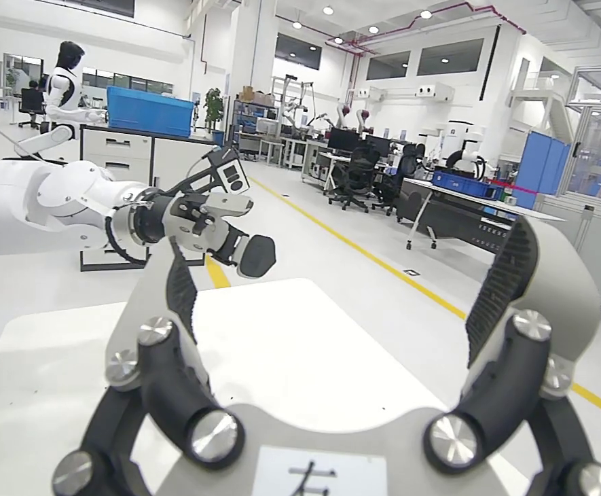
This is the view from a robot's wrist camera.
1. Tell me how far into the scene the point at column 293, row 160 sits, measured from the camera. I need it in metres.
Roughly 6.961 metres
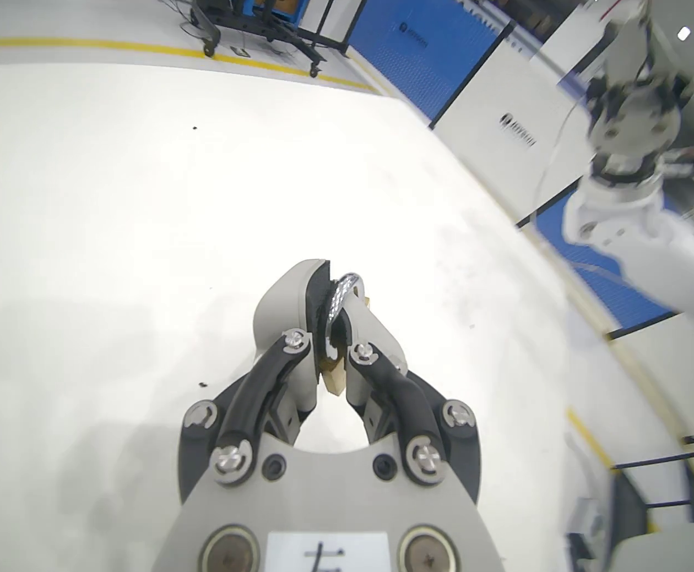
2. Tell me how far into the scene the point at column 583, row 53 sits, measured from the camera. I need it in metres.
Roughly 2.064 metres
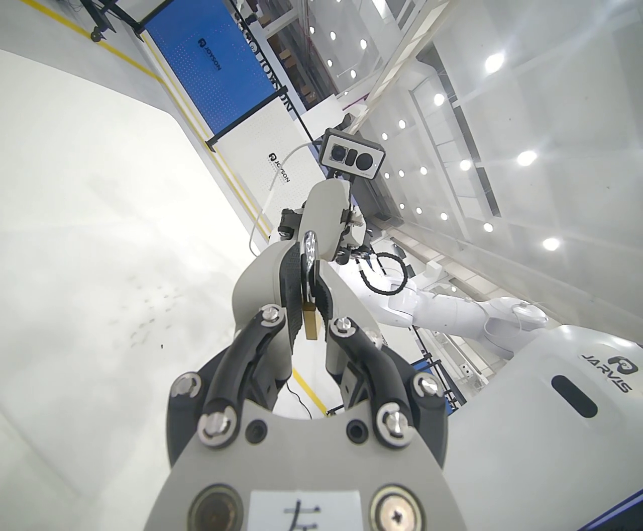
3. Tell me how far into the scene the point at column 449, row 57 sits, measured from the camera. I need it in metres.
Roughly 4.349 metres
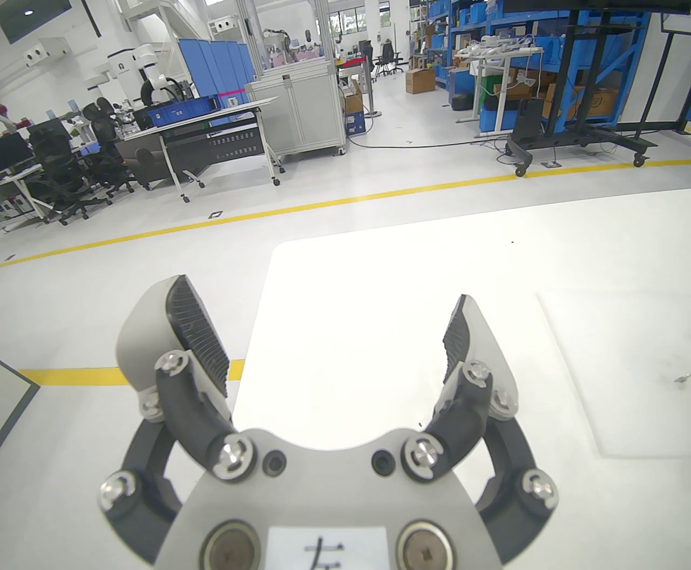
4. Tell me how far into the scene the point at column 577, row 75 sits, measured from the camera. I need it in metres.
Roughly 1.993 metres
